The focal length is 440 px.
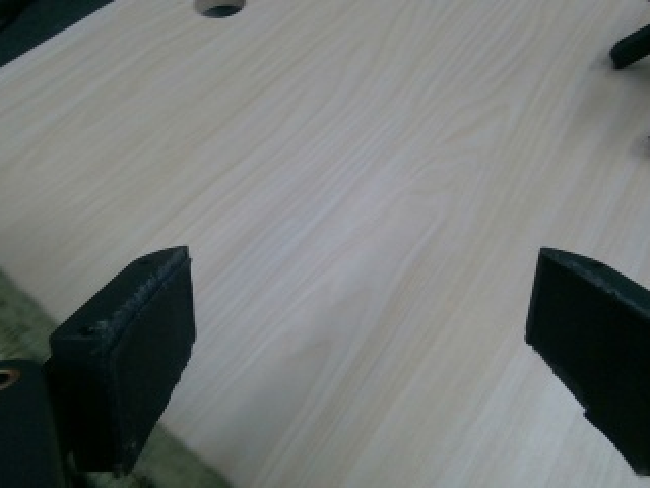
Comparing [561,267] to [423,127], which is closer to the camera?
[561,267]

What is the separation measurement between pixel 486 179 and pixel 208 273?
202mm

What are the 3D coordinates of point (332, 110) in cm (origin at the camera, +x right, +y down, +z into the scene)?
(0.5, -10.5, 34.7)

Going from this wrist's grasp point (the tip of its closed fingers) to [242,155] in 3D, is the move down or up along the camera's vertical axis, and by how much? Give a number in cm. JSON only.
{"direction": "up", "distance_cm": 7.2}

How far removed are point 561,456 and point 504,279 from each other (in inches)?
3.96

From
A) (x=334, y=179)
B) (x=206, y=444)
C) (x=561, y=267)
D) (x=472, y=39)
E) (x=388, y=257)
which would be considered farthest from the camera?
(x=472, y=39)

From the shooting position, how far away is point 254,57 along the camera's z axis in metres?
0.378

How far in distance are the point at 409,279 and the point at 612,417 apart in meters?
0.200

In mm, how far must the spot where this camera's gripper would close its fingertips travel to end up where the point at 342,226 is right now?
180

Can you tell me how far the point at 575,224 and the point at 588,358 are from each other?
0.249m

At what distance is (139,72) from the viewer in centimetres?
36.9

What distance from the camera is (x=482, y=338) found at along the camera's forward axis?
0.256 m

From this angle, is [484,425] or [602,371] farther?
[484,425]

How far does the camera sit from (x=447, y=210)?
11.79 inches

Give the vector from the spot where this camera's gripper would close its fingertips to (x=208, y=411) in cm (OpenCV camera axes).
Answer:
(-7.2, 8.2, 12.1)

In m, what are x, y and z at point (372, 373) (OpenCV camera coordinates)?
(0.027, 0.072, 0.246)

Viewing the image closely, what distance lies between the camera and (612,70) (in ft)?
1.224

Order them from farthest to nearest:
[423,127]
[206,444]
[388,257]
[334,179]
[423,127], [334,179], [388,257], [206,444]

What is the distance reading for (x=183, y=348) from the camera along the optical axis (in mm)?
90

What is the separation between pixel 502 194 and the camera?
0.307 metres

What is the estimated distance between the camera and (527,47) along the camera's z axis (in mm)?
387

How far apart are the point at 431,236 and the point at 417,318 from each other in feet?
0.189

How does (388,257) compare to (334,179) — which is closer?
(388,257)

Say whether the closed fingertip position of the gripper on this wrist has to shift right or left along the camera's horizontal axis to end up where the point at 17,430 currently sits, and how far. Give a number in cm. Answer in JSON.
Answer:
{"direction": "left", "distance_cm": 4.6}

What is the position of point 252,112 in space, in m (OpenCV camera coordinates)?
(-0.057, -0.103, 0.346)

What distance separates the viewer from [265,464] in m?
0.223

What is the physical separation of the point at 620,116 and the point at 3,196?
0.465m
